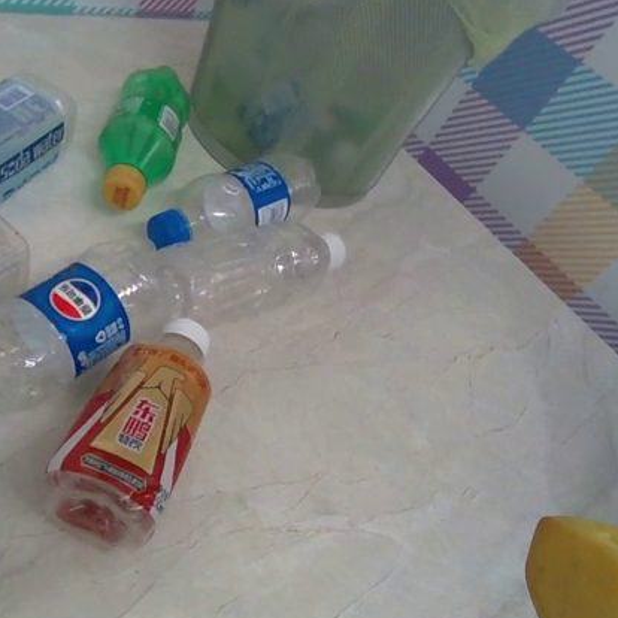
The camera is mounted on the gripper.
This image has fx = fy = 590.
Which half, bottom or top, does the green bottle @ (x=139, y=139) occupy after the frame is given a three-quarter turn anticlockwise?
Top.
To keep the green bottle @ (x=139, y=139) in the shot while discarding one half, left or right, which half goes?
Right.
